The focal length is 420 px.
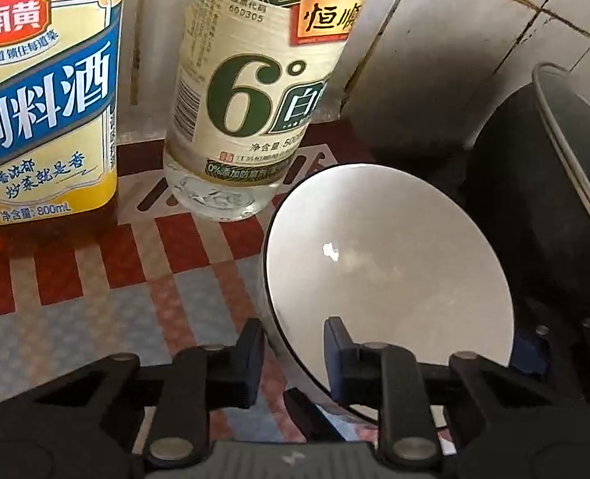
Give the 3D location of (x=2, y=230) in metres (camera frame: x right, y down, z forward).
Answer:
(-0.122, -0.004, 0.143)

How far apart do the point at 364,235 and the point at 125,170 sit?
130mm

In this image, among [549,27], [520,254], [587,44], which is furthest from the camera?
[587,44]

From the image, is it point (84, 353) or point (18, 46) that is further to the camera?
point (84, 353)

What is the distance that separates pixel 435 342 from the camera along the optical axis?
0.177 m

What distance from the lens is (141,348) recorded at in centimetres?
17.0

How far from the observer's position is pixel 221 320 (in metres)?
0.190

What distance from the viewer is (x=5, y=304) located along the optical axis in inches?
6.05

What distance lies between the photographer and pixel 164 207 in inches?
8.18

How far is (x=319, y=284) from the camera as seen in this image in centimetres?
18.1

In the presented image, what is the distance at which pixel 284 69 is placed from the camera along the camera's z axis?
0.445 feet

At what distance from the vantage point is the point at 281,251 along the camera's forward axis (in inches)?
6.51

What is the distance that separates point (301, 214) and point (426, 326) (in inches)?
3.04

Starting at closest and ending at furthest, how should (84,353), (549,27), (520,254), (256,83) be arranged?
1. (256,83)
2. (84,353)
3. (520,254)
4. (549,27)

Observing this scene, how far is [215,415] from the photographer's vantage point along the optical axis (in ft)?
0.549

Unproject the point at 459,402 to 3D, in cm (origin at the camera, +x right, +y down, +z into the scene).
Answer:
(3.7, 3.6, 8.2)

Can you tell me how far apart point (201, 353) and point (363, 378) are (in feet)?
0.133

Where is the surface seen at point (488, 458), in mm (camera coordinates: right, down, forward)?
(31, 35, 55)

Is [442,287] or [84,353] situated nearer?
[84,353]

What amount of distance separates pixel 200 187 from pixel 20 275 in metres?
0.097

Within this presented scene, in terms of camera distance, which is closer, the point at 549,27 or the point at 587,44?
the point at 549,27

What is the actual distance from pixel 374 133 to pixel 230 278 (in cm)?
19.3

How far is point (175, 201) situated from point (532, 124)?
20.1 cm
